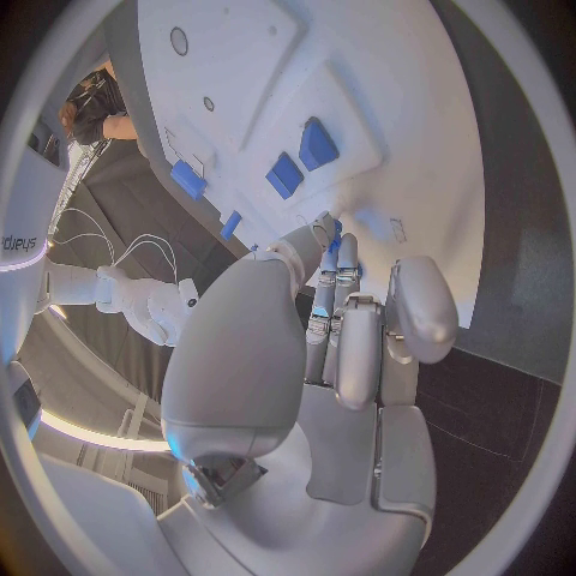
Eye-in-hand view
- For this image, determine the depth of point x=370, y=238.
[A] 93 millimetres [B] 132 millimetres
- B
- Would you say point x=204, y=148 or point x=385, y=220 is farther from the camera?
[A] point x=385, y=220 [B] point x=204, y=148
- B
- Distance from point x=370, y=238 to point x=235, y=216?
[A] 195 millimetres [B] 298 millimetres [C] 456 millimetres
- A
- Estimate the distance between the camera and point x=406, y=240.
[A] 72 millimetres [B] 106 millimetres [C] 49 millimetres [D] 33 millimetres
- B
- what is distance of point x=372, y=247 to the camera
[A] 140 millimetres [B] 71 millimetres
- A
- What's the camera's distance to point x=235, y=216?
[A] 234 millimetres [B] 122 millimetres
- A
